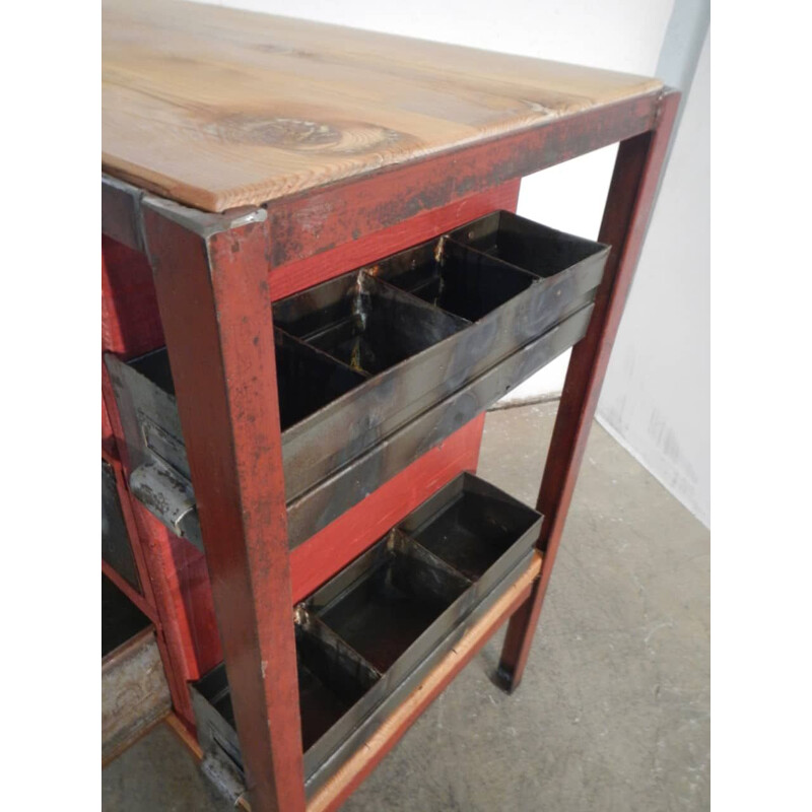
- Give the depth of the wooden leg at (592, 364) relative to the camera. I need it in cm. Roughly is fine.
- Approximately 118 cm.
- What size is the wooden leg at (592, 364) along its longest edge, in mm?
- Approximately 699 mm.
